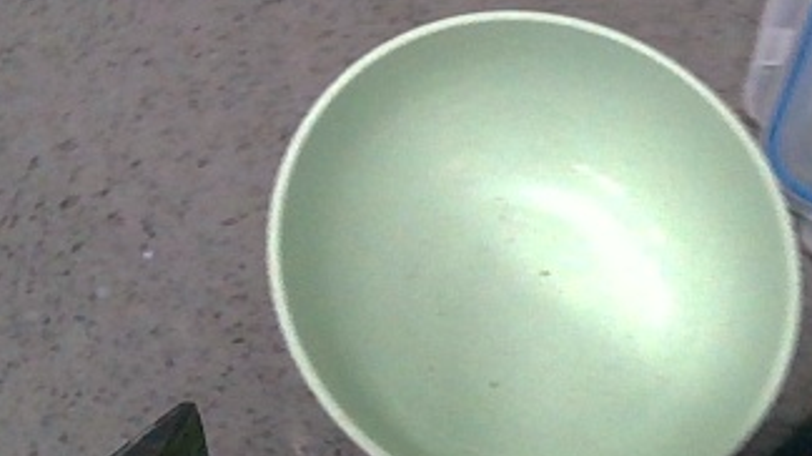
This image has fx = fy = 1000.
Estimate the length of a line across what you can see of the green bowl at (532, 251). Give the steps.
Physical size ≈ 13.6 cm
Opposite edges: (269, 268), (798, 268)
Size in pixels = 798 - 269 = 529 px
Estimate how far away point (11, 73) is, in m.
0.300
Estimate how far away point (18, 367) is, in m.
0.266
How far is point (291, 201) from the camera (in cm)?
24.6
